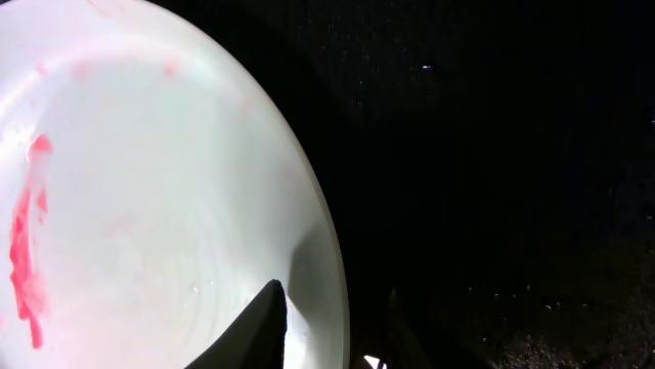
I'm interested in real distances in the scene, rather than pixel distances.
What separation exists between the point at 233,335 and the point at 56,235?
0.111 m

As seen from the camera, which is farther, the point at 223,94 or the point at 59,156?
the point at 59,156

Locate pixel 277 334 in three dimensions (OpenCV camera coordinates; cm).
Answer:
(-1.2, 3.8, 8.4)

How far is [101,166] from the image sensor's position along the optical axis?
12.1 cm

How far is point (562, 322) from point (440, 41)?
79mm

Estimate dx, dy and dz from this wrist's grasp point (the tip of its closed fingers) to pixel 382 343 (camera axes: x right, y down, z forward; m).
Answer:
(0.017, 0.012, 0.002)

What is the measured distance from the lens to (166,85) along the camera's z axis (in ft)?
0.359

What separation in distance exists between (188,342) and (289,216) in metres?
0.060

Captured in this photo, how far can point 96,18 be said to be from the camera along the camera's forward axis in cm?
11.1

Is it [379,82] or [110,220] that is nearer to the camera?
[379,82]

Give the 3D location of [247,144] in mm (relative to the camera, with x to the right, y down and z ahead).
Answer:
(-24, -12, 103)

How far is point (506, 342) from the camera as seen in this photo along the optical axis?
3.47 inches

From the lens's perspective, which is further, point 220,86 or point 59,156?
point 59,156

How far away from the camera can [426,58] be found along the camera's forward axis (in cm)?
9.0

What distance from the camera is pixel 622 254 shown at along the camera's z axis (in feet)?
0.261

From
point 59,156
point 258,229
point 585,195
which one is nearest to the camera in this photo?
point 585,195

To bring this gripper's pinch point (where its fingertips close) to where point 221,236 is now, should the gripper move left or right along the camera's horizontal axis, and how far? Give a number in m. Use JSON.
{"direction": "left", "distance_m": 0.033}

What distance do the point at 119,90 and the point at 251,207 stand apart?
6.5 centimetres

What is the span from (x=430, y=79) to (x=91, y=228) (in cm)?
13.0

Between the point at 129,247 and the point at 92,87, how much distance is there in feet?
0.195

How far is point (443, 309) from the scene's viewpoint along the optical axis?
92mm

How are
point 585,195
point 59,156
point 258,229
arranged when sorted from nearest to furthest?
point 585,195 < point 258,229 < point 59,156

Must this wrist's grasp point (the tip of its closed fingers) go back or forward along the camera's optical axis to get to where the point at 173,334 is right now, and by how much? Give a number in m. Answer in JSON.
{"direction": "forward", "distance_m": 0.021}

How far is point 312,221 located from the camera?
0.314ft

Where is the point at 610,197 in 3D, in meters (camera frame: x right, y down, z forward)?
(0.069, 0.003, 0.080)

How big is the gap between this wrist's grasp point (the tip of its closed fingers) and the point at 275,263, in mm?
19

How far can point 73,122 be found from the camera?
12.4 cm
